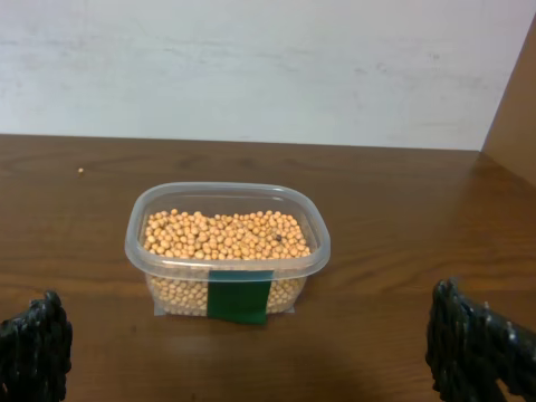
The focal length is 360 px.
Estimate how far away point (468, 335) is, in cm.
7.5
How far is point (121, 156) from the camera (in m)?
0.534
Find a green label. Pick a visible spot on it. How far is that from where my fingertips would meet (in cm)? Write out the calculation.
Where the fingertips would meet: at (239, 332), depth ≈ 9.5 cm
Green label: at (237, 297), depth ≈ 26.9 cm
Forward = object depth - fingertip depth = 26.9 - 9.5 = 17.4 cm
Right of the fingertips ≈ -0.2 cm
Down from the fingertips ≈ 3.8 cm
Total distance = √(forward² + right² + down²) = √(17.4² + (-0.2)² + 3.8²) = 17.8 cm
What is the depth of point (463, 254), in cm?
39.8
